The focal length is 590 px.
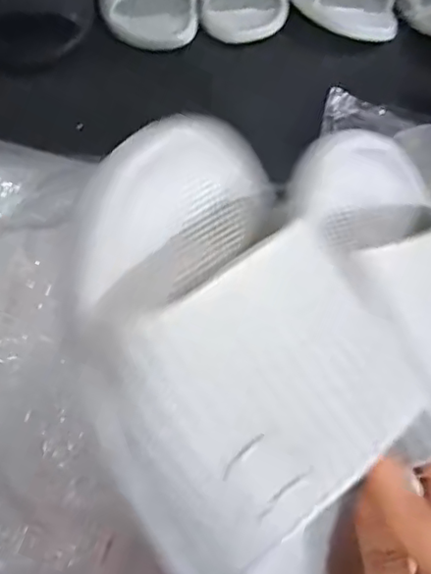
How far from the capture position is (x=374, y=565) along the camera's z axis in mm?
254

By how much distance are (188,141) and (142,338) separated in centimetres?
7.8

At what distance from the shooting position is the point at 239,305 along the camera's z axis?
0.662 ft

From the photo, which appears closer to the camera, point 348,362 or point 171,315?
point 171,315

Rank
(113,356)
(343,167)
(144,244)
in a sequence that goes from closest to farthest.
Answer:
(113,356) < (144,244) < (343,167)

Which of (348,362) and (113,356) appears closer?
(113,356)

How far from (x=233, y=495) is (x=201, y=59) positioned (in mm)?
580

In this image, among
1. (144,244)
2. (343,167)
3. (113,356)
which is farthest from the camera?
(343,167)

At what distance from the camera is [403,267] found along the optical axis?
26.2cm

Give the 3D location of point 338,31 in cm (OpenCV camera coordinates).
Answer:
(14.1, -29.6, 67.4)

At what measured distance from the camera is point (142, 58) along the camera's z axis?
662 millimetres

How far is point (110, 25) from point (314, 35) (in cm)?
23.4

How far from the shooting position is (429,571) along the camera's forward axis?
242 mm

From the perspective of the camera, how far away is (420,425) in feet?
0.822

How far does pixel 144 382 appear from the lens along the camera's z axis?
192 mm

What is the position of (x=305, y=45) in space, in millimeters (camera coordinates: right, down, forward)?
(102, -276, 664)

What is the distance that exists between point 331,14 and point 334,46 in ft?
0.123

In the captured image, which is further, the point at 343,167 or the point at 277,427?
the point at 343,167

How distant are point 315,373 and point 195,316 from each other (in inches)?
1.87

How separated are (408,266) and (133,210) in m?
0.129

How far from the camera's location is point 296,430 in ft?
0.652

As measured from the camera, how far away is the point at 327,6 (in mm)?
662

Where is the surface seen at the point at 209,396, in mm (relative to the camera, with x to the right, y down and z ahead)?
(-2, 35, 193)
